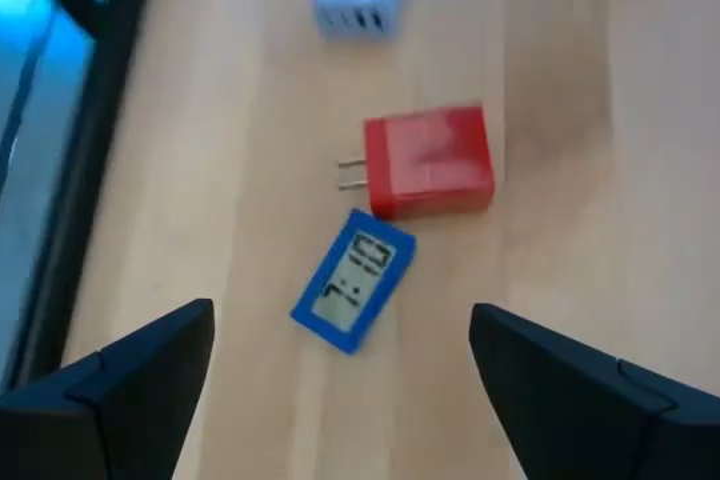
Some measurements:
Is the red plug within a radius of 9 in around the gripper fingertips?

Yes.

